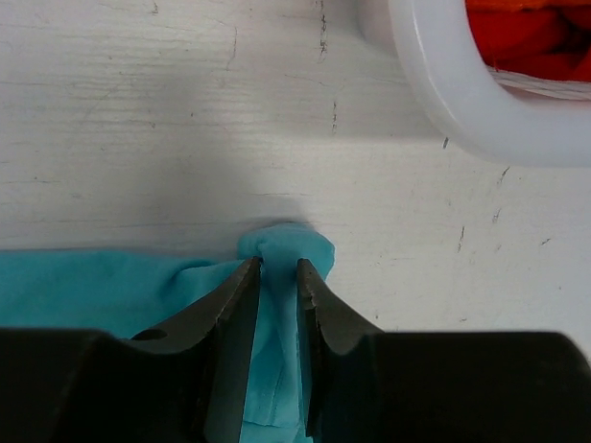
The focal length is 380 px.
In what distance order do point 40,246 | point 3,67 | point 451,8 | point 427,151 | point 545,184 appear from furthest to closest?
point 545,184 → point 427,151 → point 40,246 → point 3,67 → point 451,8

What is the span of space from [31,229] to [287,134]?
11.5 centimetres

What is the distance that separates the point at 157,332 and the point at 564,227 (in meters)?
0.25

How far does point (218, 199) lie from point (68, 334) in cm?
13.9

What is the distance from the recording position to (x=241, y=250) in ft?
0.57

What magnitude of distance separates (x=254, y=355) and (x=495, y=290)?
158 millimetres

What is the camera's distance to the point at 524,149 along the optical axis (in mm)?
78

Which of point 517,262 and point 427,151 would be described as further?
point 517,262

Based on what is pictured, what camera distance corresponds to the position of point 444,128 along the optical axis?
7.4 centimetres

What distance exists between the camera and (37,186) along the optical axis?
14.9 cm

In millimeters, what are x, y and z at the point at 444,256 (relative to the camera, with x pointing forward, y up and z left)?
(214, -20, -85)

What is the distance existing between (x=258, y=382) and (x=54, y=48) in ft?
0.52

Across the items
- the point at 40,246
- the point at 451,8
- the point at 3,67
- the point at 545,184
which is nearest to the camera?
the point at 451,8

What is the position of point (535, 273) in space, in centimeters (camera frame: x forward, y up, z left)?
(23.8, -3.3, -15.3)

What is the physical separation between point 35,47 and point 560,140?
0.554 ft

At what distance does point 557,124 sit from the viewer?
0.264 ft

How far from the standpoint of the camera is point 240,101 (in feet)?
0.53

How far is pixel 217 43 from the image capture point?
0.15 metres

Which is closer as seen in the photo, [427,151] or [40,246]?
[40,246]

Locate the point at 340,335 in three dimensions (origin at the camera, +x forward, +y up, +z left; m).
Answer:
(0.076, -0.023, -0.009)

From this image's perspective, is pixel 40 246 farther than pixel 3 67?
Yes

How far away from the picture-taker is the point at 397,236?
20.2 cm

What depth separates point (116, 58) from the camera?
144 millimetres
